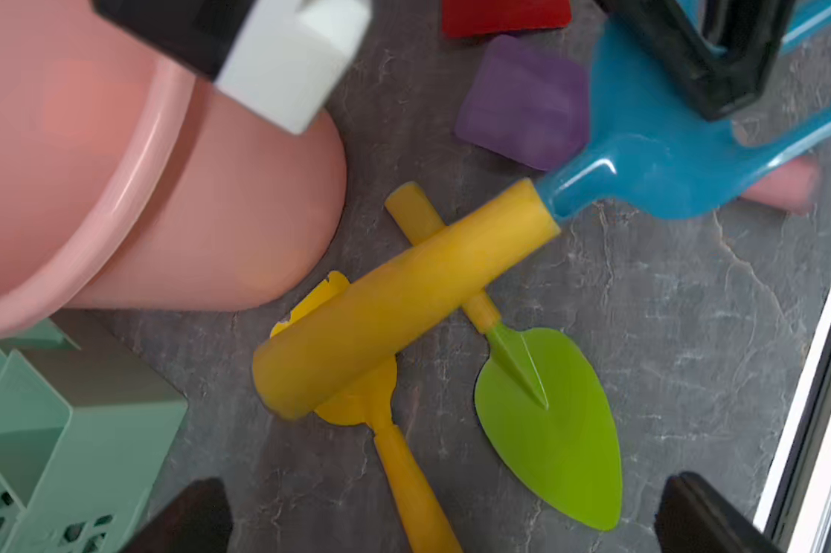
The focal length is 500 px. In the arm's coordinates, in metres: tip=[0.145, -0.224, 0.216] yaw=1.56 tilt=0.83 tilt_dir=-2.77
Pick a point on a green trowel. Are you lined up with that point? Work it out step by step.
Green trowel: at (541, 400)
Where the gripper would land if lowered vertically: (585, 418)
Offset right in the image ≈ -0.024 m
Offset up in the image ≈ 0.008 m
Image right, in the arm's axes = (cos(yaw), sin(yaw)) = (cos(1.56), sin(1.56)) = (0.011, 1.000)
Image up, in the arm's axes = (-sin(yaw), cos(yaw)) = (-1.000, 0.011)
Move = offset right × image right + offset up × image up = -0.024 × (0.011, 1.000) + 0.008 × (-1.000, 0.011) = (-0.008, -0.024) m
Goal = tip + move = (0.145, -0.224) + (-0.008, -0.024) = (0.137, -0.248) m
Distance to move = √((-0.008)² + (-0.024)²) = 0.025 m
Lined up (within 0.02 m)? 0.025 ≥ 0.02, so no
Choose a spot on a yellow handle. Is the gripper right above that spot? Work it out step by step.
Yellow handle: at (412, 292)
Where the gripper would land if lowered vertically: (585, 418)
Offset right in the image ≈ -0.020 m
Offset up in the image ≈ 0.042 m
Image right, in the arm's axes = (cos(yaw), sin(yaw)) = (cos(1.56), sin(1.56)) = (0.011, 1.000)
Image up, in the arm's axes = (-sin(yaw), cos(yaw)) = (-1.000, 0.011)
Move = offset right × image right + offset up × image up = -0.020 × (0.011, 1.000) + 0.042 × (-1.000, 0.011) = (-0.042, -0.020) m
Goal = tip + move = (0.145, -0.224) + (-0.042, -0.020) = (0.103, -0.244) m
Distance to move = √((-0.042)² + (-0.020)²) = 0.047 m
Lined up (within 0.02 m)? 0.047 ≥ 0.02, so no
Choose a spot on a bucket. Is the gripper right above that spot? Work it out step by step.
Bucket: at (85, 180)
Where the gripper would land if lowered vertically: (585, 418)
Offset right in the image ≈ -0.308 m
Offset up in the image ≈ 0.141 m
Image right, in the arm's axes = (cos(yaw), sin(yaw)) = (cos(1.56), sin(1.56)) = (0.011, 1.000)
Image up, in the arm's axes = (-sin(yaw), cos(yaw)) = (-1.000, 0.011)
Move = offset right × image right + offset up × image up = -0.308 × (0.011, 1.000) + 0.141 × (-1.000, 0.011) = (-0.144, -0.306) m
Goal = tip + move = (0.145, -0.224) + (-0.144, -0.306) = (0.001, -0.530) m
Distance to move = √((-0.144)² + (-0.306)²) = 0.338 m
Lined up (within 0.02 m)? 0.338 ≥ 0.02, so no
